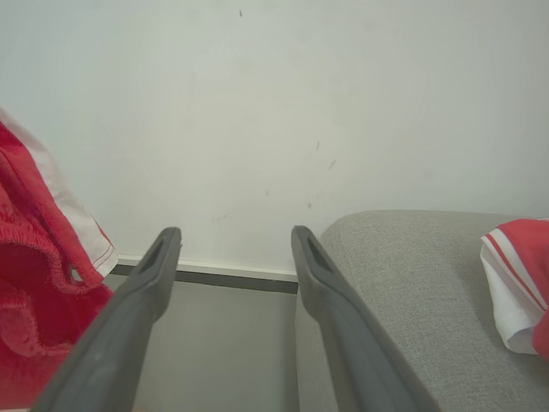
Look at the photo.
Question: Nearer to camera: the spot at x=323, y=266, or the spot at x=104, y=100? Use a full sentence.
Answer: Of the spot at x=323, y=266 and the spot at x=104, y=100, the camera is closer to the spot at x=323, y=266.

Question: Is the spot at x=378, y=347 further back in the scene than the spot at x=171, y=125? (Y/N)
Answer: N

Question: Does the spot at x=392, y=203 sit beyond the 26 cm mark from the camera? (Y/N)
Answer: Y

Question: Give the depth of the spot at x=207, y=187 relative to the camera. (Unit: centimetres) Use a full sentence.
Answer: The depth of the spot at x=207, y=187 is 57.8 cm.

